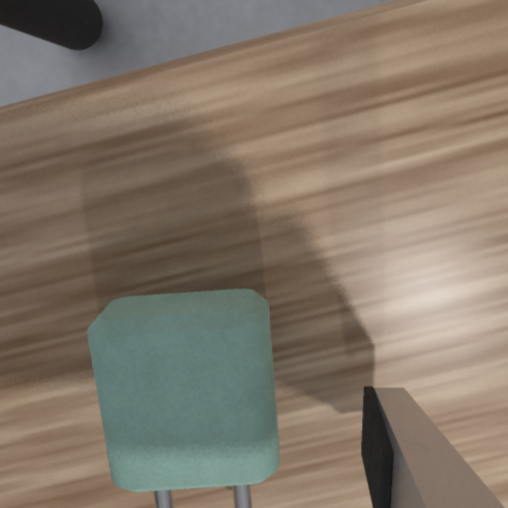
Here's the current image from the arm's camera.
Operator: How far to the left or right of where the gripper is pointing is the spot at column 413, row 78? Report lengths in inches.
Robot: 2 inches right.
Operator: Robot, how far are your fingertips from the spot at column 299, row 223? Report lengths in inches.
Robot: That's about 2 inches.
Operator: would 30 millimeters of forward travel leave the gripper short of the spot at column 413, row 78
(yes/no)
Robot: No
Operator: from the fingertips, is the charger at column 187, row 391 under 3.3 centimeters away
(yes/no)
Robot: Yes
